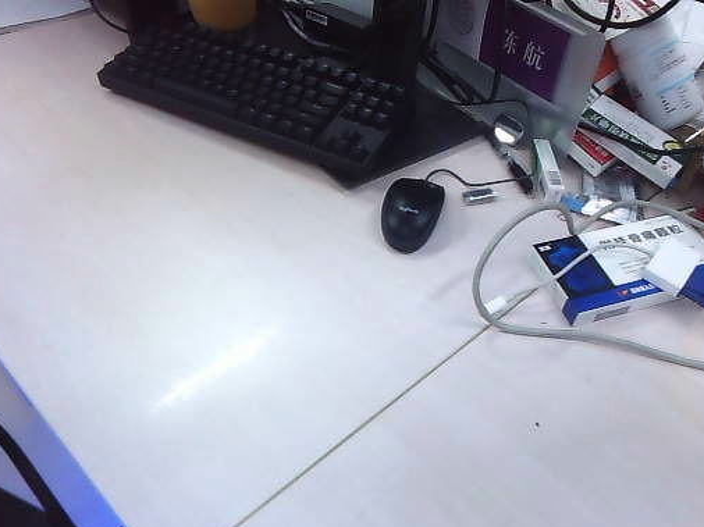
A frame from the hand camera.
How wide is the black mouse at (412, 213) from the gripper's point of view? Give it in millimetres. Approximately 61 mm.
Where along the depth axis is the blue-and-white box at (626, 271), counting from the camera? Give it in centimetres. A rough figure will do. It's roughly 64 cm from the lens.
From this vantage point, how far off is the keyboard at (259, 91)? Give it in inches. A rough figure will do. Looks like 29 in.
